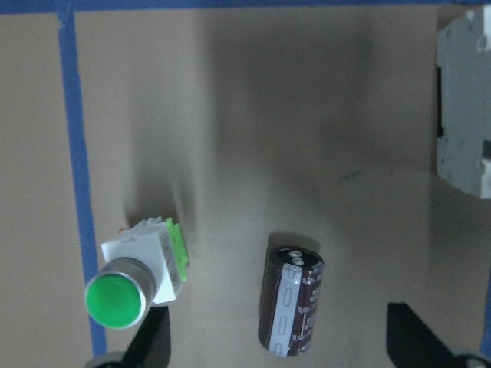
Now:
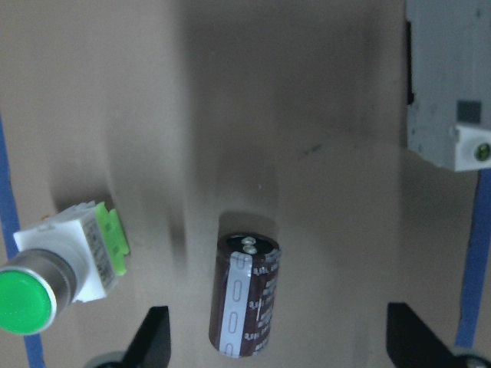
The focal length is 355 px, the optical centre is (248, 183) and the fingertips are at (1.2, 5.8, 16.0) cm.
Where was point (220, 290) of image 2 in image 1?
[271, 296]
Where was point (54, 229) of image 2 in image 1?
[136, 241]
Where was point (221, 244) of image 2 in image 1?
[272, 256]
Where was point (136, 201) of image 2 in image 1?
[196, 217]
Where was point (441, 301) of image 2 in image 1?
[466, 312]
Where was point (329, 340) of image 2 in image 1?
[364, 344]
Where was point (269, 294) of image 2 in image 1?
[314, 301]
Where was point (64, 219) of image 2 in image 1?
[143, 232]
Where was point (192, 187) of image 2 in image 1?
[245, 206]
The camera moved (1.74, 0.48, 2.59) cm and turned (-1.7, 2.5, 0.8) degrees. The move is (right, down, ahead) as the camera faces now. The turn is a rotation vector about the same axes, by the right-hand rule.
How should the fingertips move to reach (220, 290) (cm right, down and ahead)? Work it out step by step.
Match in image 1: (271, 296)
Lens distortion: small
Corrected for the turn = (271, 296) rotated by (1.7, -2.5, -0.8) degrees = (257, 284)
Disparity in x = 257 - 220 = 37 px
Pixels from centre = 257 - 248 = 9 px
Depth = (focal length * move right - pixels from centre * move ahead) / disparity = (355 * 1.74 - 9 * 2.59) / 37 = (617.7 - 23.31) / 37 = 594.39 / 37 = 16.1 cm
Right of the camera = (x - centre x) * depth / focal length = (220 - 248) * 16.1 / 355 = -1.3 cm
Down from the camera = (y - centre y) * depth / focal length = (290 - 183) * 16.1 / 355 = 4.9 cm
From the fingertips = (right, down, depth) - fingertips = (-1.3, 4.9, 16.1) - (1.2, 5.8, 16.0) = (-2.5, -0.9, 0.1) cm
Would the fingertips close on that exact spot? maybe
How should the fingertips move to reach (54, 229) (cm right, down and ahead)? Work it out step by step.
Match in image 1: (136, 241)
Lens distortion: small
Corrected for the turn = (136, 241) rotated by (1.7, -2.5, -0.8) degrees = (120, 233)
Disparity in x = 120 - 54 = 66 px
Pixels from centre = 120 - 248 = -128 px
Depth = (focal length * move right - pixels from centre * move ahead) / disparity = (355 * 1.74 - (-128) * 2.59) / 66 = (617.7 - (-331.52)) / 66 = 949.22 / 66 = 14.4 cm
Right of the camera = (x - centre x) * depth / focal length = (54 - 248) * 14.4 / 355 = -7.9 cm
Down from the camera = (y - centre y) * depth / focal length = (229 - 183) * 14.4 / 355 = 1.9 cm
From the fingertips = (right, down, depth) - fingertips = (-7.9, 1.9, 14.4) - (1.2, 5.8, 16.0) = (-9.1, -3.9, -1.6) cm
Would the fingertips close on that exact spot? no
